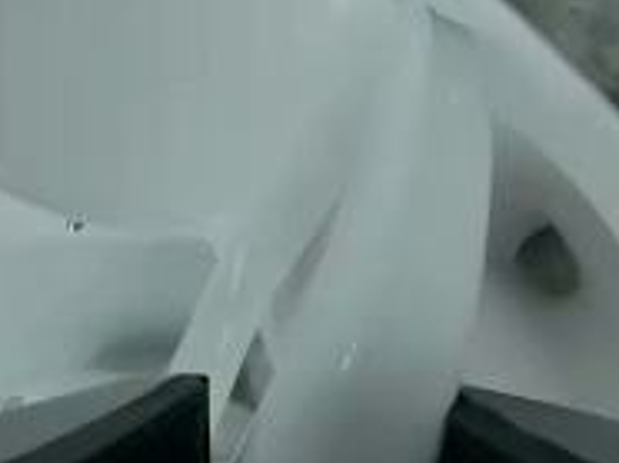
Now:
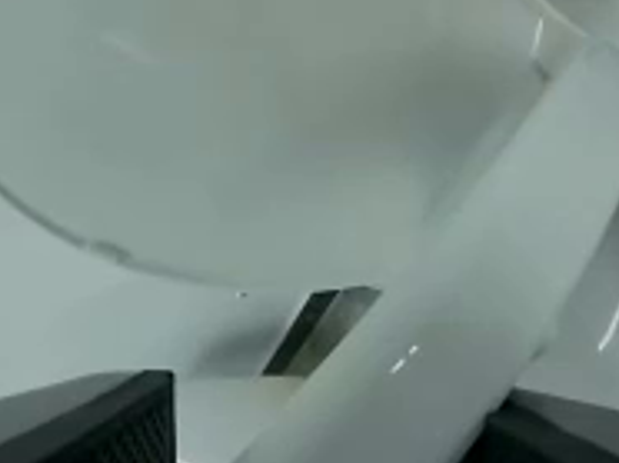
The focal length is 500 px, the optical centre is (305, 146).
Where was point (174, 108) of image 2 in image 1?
[12, 8]
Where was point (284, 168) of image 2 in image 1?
[106, 87]
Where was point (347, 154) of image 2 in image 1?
[165, 84]
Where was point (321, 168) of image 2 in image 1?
[140, 94]
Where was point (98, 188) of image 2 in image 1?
out of view
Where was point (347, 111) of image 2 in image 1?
[162, 38]
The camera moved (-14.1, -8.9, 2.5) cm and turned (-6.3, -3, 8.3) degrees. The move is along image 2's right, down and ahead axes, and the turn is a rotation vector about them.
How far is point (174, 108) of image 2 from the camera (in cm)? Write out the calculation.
Same point in image 1: (12, 8)
Lens distortion: too large to triangulate
Depth by eye ~ 33.2 cm
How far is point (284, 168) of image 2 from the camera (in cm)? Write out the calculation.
Same point in image 1: (106, 87)
Lens distortion: too large to triangulate
Depth by eye ~ 38.9 cm
